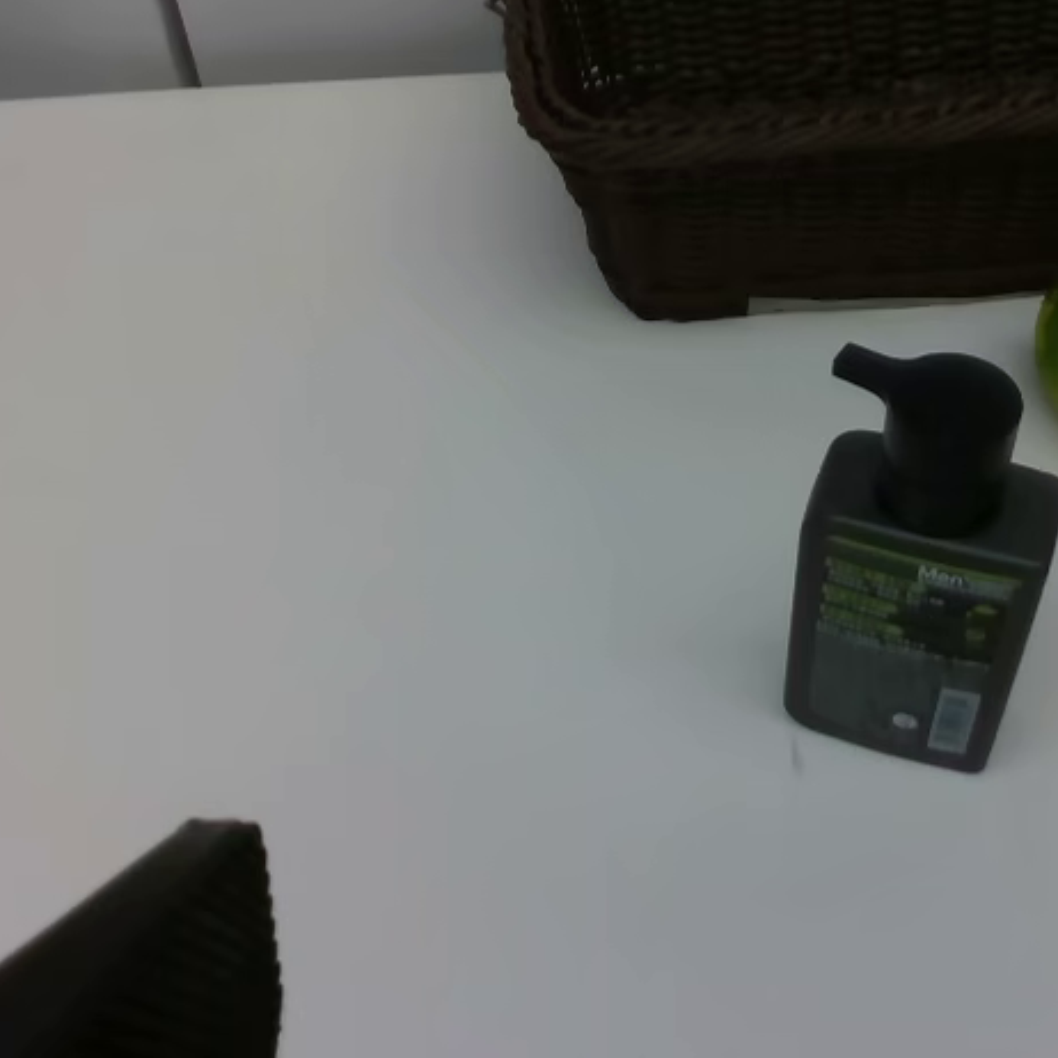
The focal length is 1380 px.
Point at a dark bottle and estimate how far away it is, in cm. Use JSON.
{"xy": [930, 537], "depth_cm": 34.7}
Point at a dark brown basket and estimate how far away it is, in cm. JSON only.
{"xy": [768, 129], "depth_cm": 45.6}
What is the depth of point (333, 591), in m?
0.453
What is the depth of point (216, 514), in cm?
47.4
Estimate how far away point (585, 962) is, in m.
0.375
